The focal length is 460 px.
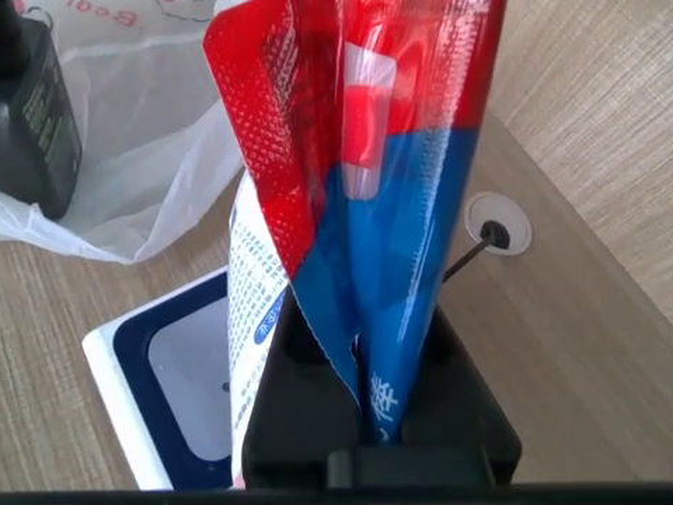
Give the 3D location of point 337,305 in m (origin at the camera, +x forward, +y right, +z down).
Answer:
(0.067, 0.000, 0.008)

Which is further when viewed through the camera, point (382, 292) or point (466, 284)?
point (466, 284)

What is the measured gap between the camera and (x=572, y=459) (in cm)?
29.0

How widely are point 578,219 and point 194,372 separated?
334mm

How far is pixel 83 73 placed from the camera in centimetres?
31.7

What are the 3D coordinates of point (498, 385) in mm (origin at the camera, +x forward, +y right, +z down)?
(300, 104, 85)

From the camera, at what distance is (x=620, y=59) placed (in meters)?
0.32

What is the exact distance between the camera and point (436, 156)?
54 millimetres

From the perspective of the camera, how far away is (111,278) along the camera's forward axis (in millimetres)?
261

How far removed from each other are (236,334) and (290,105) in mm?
87

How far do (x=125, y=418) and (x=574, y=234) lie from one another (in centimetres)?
35.0

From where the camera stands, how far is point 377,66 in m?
0.06

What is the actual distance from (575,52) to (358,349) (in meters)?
0.36

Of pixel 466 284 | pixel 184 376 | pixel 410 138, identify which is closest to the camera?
pixel 410 138

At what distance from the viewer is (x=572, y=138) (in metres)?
0.37

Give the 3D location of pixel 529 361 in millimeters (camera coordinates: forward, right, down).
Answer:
(315, 129, 73)

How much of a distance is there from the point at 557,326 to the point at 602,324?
0.04 meters

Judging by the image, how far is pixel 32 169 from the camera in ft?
0.73

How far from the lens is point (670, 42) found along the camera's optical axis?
291 millimetres

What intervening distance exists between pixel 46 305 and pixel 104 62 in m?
0.19

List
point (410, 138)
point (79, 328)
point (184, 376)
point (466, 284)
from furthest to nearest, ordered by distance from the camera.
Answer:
point (466, 284), point (79, 328), point (184, 376), point (410, 138)

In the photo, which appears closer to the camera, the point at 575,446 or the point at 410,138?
the point at 410,138

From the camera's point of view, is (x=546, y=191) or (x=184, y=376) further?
(x=546, y=191)
